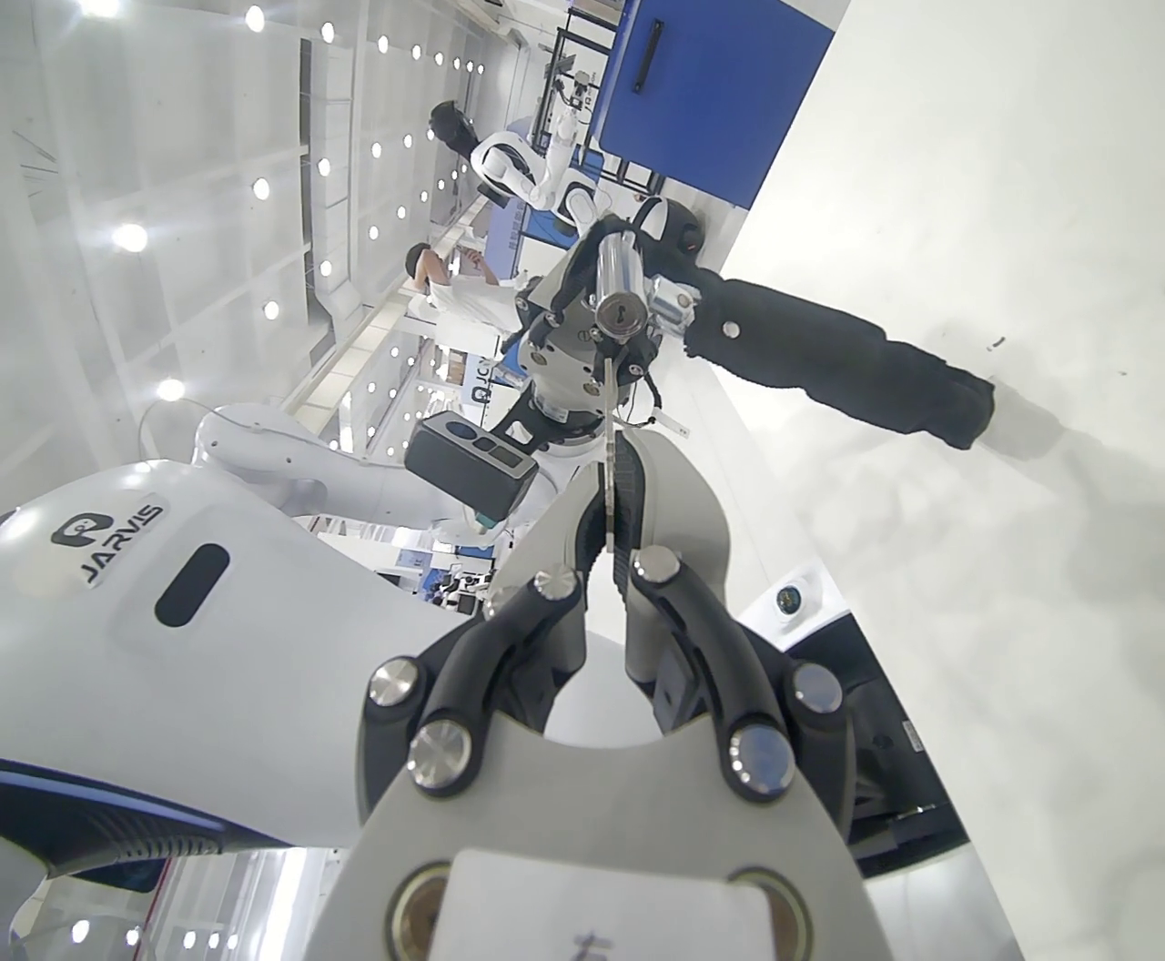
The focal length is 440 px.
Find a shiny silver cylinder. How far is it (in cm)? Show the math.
Pixel: (621, 298)
Opposite edges: (596, 287), (644, 287)
Apparent span = 644 − 596 = 48 px
Physical span ≈ 1.9 cm
Depth = focal length × physical span / apparent span = 440 × 1.9 / 48 = 17.4 cm
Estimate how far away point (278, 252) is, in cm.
437.9
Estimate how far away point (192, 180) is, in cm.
329.5
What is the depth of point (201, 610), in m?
0.30
